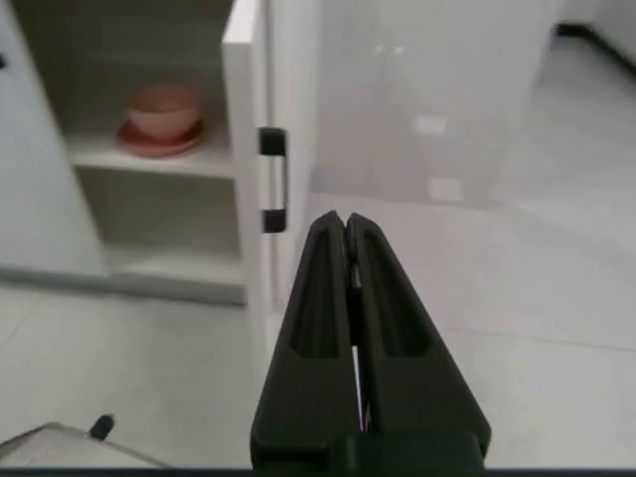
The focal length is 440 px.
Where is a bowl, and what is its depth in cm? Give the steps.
Pixel: (164, 106)
Edge pixels: (127, 113), (199, 113)
Span in pixels = 199 - 127 = 72 px
Physical span ≈ 12.2 cm
Depth = focal length × physical span / span in pixels = 440 × 12.2 / 72 = 74.6 cm
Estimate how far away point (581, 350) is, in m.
0.949
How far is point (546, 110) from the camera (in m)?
1.759
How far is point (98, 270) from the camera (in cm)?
93.7
